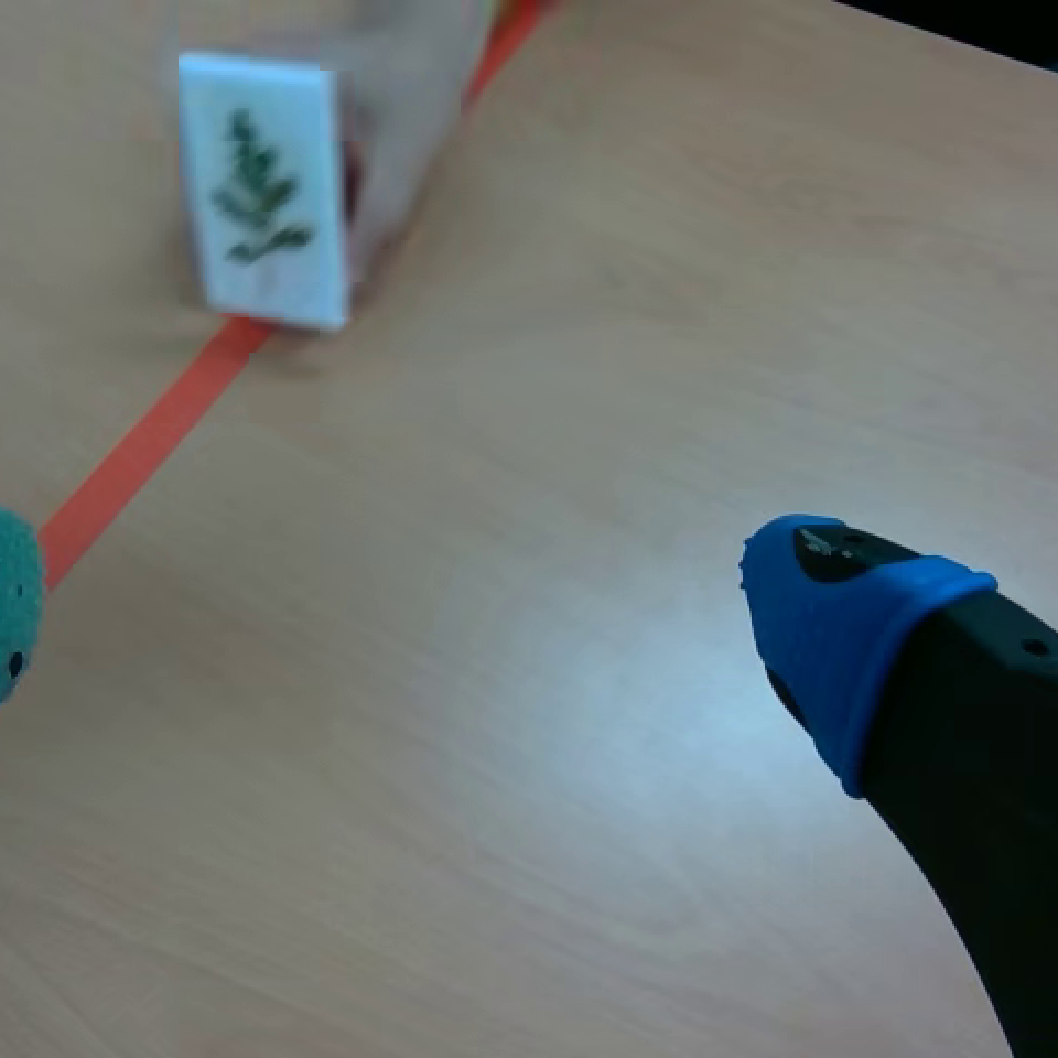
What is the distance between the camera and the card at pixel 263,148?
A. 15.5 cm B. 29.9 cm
B.
